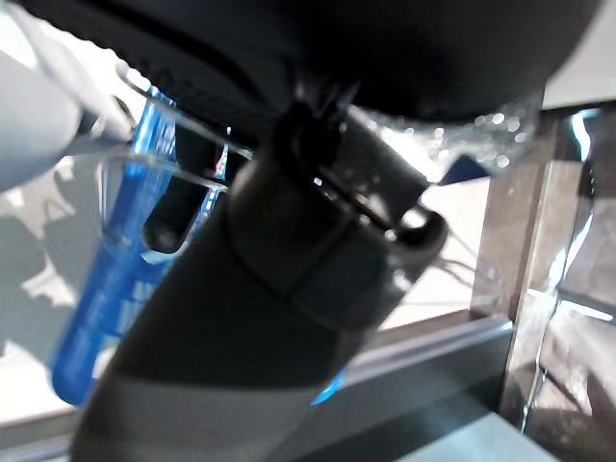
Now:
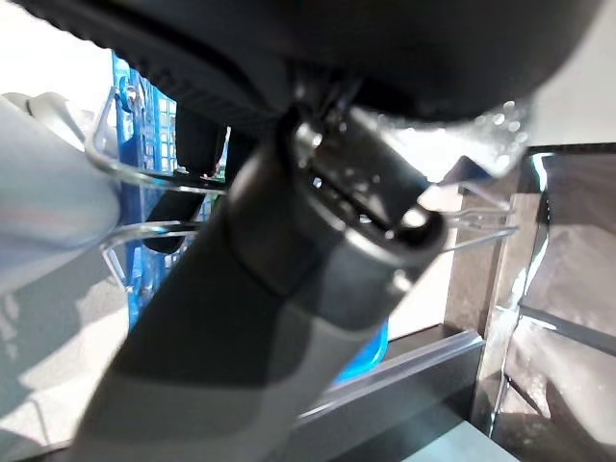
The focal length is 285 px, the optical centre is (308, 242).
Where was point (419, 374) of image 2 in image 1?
[438, 359]
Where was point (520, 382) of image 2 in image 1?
[557, 374]
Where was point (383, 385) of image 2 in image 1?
[397, 367]
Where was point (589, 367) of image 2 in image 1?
out of view
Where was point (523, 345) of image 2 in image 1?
[561, 333]
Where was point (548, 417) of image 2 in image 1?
[588, 413]
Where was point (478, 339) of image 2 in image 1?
[508, 325]
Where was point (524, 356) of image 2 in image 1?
[562, 346]
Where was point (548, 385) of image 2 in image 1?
[589, 378]
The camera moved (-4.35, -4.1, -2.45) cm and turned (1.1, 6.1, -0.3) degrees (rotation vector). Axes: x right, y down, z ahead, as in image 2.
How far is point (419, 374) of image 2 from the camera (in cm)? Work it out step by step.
Match in image 1: (438, 359)
Lens distortion: small
With the camera's turn undone = (438, 359) rotated by (-1.1, -6.1, 0.3) degrees = (403, 361)
Disparity in x = 403 − 419 = -16 px
Pixels from centre = 403 − 308 = 95 px
Depth = (focal length × move right − pixels from centre × move ahead) / disparity = (285 × (-4.35) − 95 × (-2.45)) / (-16) = (-1239.75 − (-232.75)) / (-16) = -1007 / (-16) = 62.9 cm
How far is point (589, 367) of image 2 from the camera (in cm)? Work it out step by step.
Match in image 1: out of view, so can't triangulate
Depth by eye ≈ 70.0 cm
